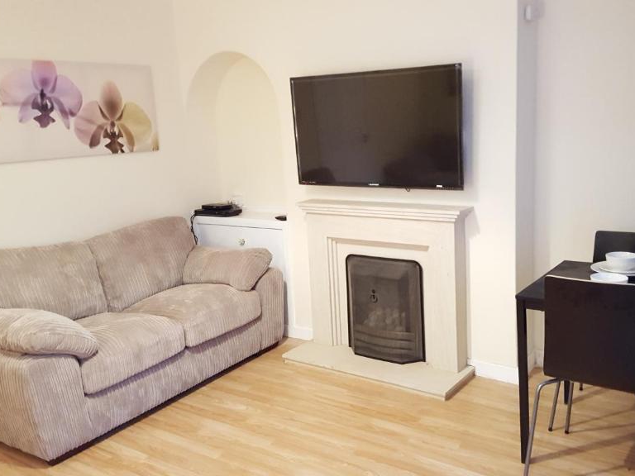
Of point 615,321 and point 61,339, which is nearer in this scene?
point 615,321

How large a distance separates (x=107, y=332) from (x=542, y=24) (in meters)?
2.90

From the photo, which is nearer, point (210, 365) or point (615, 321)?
point (615, 321)

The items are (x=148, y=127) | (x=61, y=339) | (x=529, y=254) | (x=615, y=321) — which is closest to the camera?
(x=615, y=321)

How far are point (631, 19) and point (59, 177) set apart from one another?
3.44m

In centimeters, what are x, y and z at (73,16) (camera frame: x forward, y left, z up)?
(399, 155, 141)

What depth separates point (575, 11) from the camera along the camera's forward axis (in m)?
3.22

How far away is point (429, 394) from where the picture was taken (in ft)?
11.1

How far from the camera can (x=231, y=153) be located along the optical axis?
4.92 metres

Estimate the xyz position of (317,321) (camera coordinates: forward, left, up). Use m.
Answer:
(4.16, 0.00, -0.56)

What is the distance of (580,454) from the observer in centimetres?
272

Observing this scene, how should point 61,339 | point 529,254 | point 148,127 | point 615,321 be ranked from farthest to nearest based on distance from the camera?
point 148,127 → point 529,254 → point 61,339 → point 615,321

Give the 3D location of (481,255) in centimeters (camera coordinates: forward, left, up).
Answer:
(347, -94, -10)

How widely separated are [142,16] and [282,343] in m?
2.51

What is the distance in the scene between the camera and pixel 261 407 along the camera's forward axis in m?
3.45

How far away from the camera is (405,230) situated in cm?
361

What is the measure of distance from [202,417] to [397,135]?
1.92 metres

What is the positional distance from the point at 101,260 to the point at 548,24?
300cm

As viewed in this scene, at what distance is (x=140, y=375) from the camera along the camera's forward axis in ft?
11.0

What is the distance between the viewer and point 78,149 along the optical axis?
13.3ft

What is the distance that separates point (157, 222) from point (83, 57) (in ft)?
3.83

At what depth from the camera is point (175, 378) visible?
355cm
